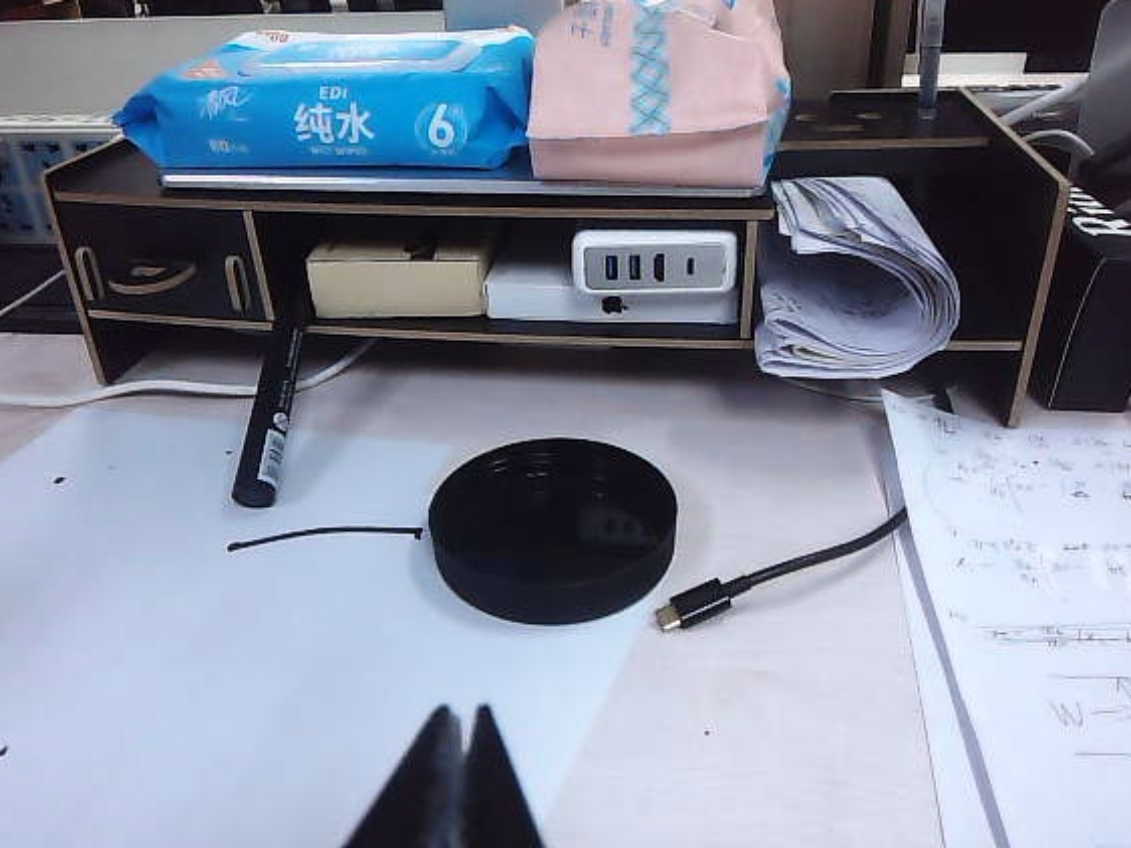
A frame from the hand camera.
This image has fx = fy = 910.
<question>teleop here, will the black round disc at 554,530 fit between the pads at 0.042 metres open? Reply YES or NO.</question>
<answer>NO</answer>
